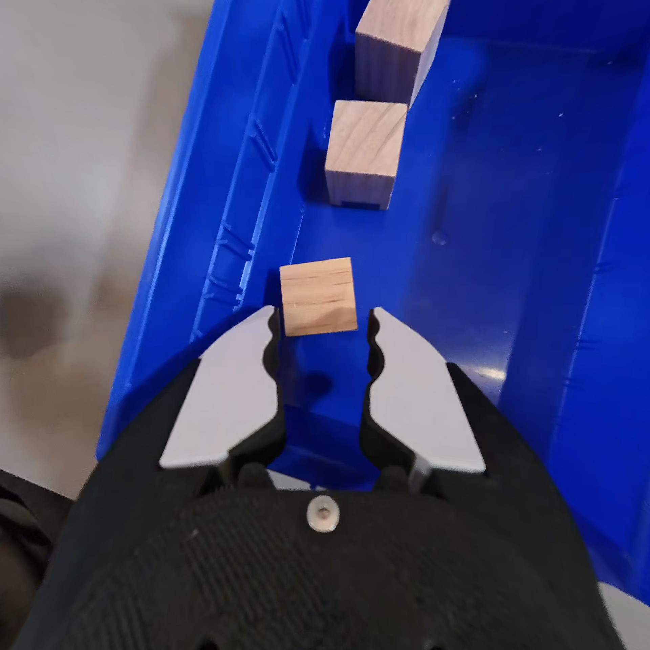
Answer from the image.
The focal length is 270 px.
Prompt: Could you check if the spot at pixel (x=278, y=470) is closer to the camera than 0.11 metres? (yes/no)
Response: no

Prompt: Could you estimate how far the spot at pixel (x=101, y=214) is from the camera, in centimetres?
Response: 20.9 centimetres

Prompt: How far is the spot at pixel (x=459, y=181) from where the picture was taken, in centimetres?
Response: 17.5 centimetres

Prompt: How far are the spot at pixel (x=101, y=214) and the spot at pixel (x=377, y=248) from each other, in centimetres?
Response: 21.1 centimetres

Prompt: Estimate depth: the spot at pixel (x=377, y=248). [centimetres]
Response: 18.0 centimetres

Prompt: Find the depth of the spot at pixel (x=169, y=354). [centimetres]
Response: 10.3 centimetres

